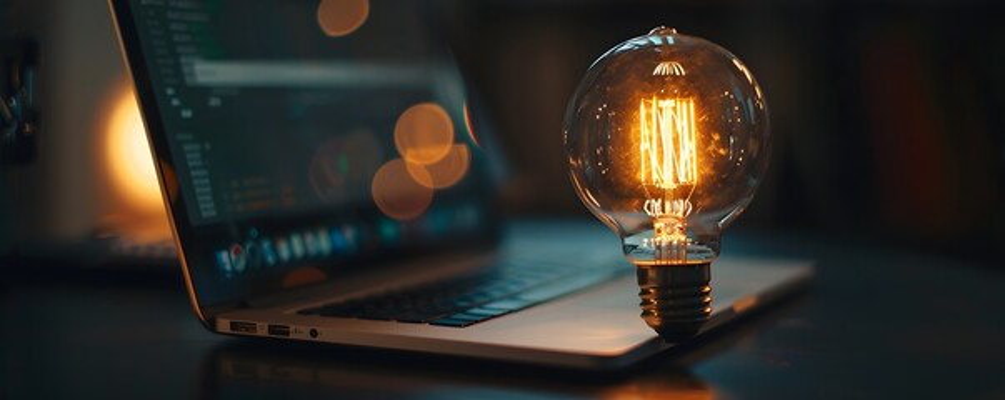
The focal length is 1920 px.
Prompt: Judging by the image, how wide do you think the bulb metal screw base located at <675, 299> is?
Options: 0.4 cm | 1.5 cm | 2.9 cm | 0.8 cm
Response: 2.9 cm

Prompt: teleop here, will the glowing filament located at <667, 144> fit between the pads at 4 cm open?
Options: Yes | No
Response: Yes

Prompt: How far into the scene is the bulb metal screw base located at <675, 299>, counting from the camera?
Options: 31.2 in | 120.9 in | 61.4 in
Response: 31.2 in

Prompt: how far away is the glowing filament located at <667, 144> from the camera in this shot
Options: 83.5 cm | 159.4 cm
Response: 83.5 cm

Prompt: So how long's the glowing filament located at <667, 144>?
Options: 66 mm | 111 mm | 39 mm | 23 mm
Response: 39 mm

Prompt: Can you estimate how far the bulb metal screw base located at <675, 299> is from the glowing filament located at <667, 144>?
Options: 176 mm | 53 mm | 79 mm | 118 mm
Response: 79 mm

